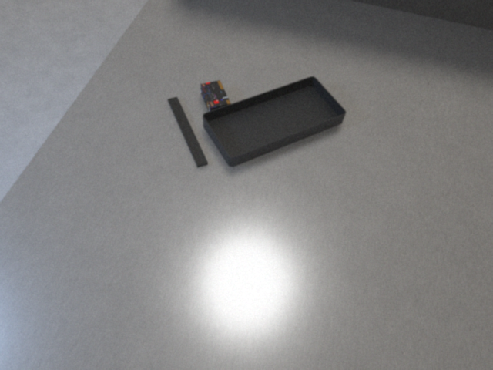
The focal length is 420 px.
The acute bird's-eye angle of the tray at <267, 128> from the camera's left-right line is 29°.
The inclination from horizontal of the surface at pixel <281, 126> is 0°.
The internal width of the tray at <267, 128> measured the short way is 12 cm.
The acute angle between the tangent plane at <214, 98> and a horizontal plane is 0°.
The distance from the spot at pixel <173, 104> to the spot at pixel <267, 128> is 20 cm.
